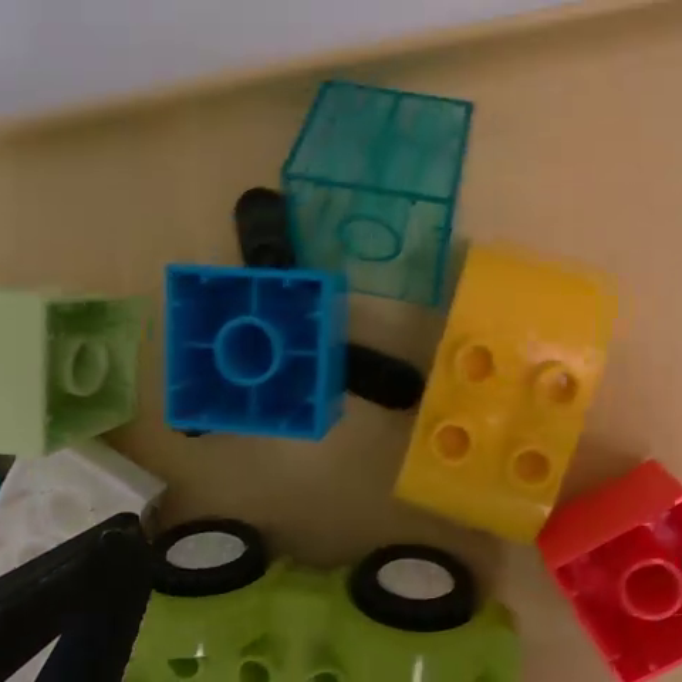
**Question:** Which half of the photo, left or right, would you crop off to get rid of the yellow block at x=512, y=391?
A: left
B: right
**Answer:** B

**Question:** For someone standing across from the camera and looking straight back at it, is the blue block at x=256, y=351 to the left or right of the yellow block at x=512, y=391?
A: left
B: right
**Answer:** B

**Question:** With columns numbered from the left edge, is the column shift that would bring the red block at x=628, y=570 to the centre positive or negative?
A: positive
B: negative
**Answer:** B

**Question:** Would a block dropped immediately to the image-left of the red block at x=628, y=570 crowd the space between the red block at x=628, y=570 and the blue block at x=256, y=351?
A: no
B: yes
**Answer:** B

